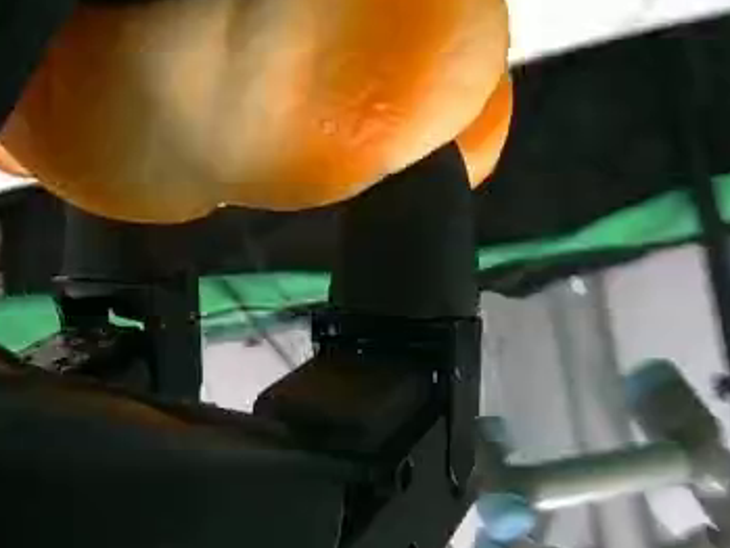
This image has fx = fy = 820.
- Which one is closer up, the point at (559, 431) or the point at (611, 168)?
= point at (611, 168)
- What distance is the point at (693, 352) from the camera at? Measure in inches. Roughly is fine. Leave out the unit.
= 68
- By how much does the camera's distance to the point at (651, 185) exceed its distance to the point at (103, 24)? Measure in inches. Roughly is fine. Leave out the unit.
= 28
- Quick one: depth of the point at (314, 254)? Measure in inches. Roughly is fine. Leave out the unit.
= 33
